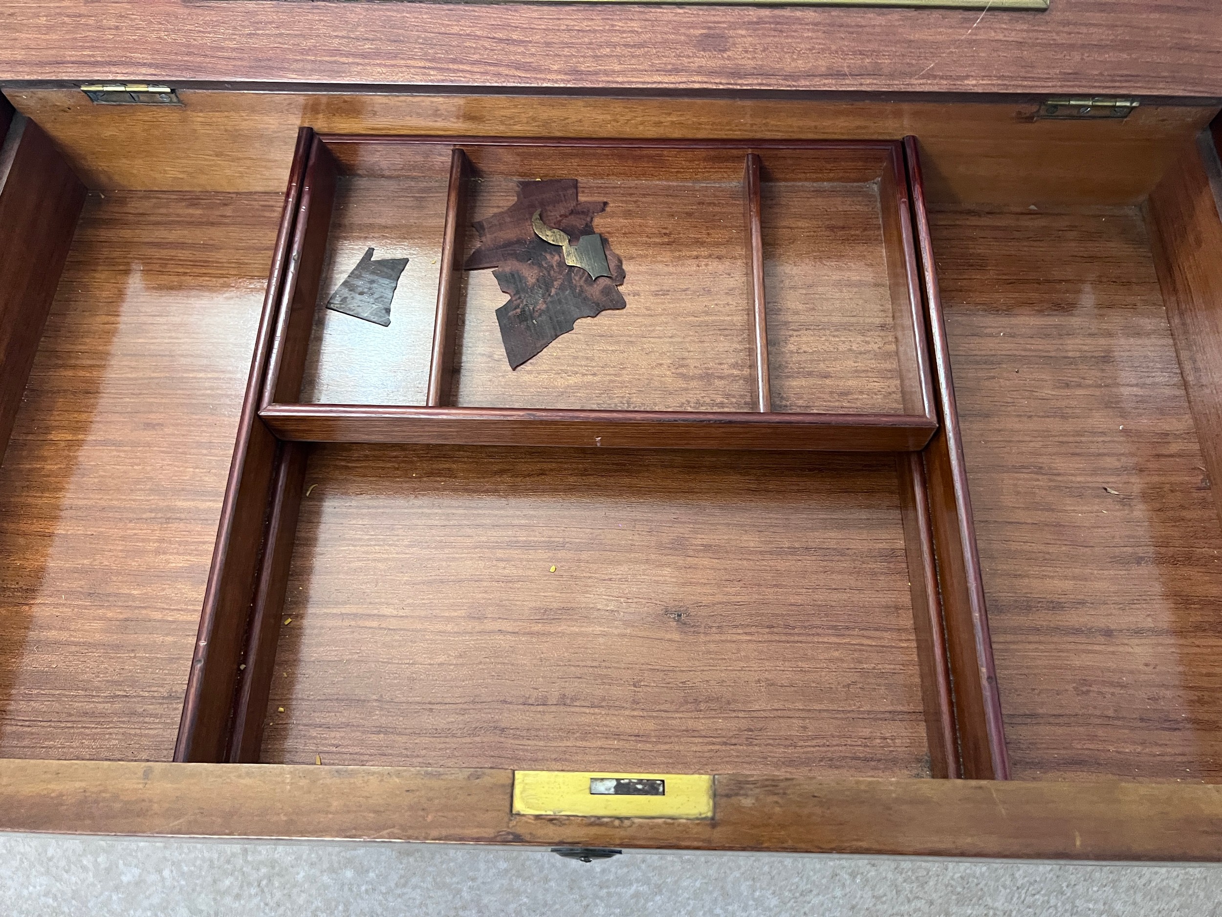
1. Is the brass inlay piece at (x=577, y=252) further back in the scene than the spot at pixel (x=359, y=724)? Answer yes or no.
yes
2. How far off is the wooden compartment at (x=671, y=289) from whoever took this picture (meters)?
0.513 m
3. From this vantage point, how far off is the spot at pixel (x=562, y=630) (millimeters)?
462 mm
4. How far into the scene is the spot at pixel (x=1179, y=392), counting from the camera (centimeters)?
49.9 cm
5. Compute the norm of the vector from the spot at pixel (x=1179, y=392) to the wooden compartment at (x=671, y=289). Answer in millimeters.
244 mm
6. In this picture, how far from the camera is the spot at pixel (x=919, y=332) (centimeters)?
46.7 cm
